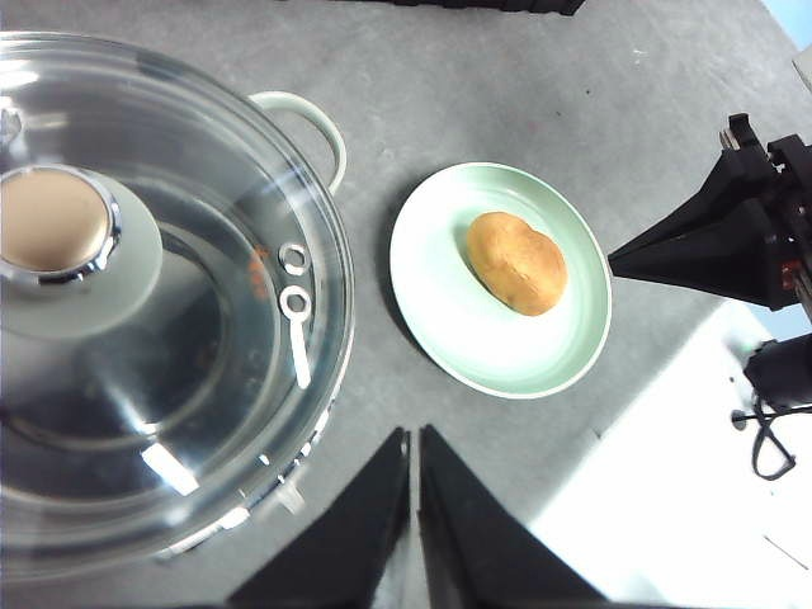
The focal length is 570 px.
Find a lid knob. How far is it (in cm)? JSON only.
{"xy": [57, 212], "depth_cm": 20.5}
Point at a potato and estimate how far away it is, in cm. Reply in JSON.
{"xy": [517, 260], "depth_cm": 45.8}
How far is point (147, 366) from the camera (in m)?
0.34
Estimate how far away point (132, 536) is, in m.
0.23
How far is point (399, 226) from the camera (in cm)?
45.2
